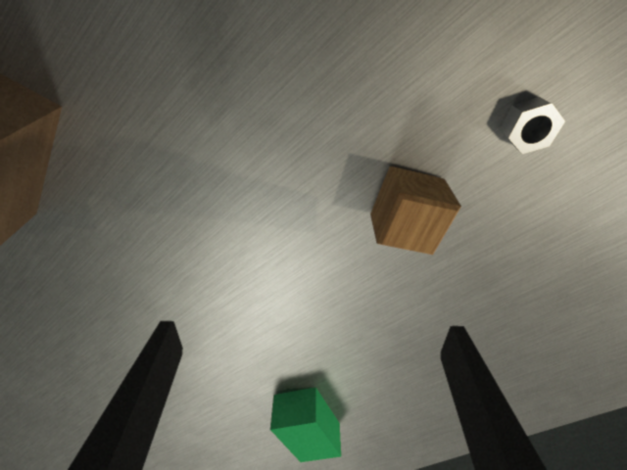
Subtracting the depth of the nut at (539, 132) from that of the spot at (450, 400) gives 0.125 meters.
For the spot at (318, 72) versus the spot at (363, 401), the deeper object is the spot at (363, 401).
Out of the spot at (608, 228) and the block at (412, 211), closest to the camera is the block at (412, 211).
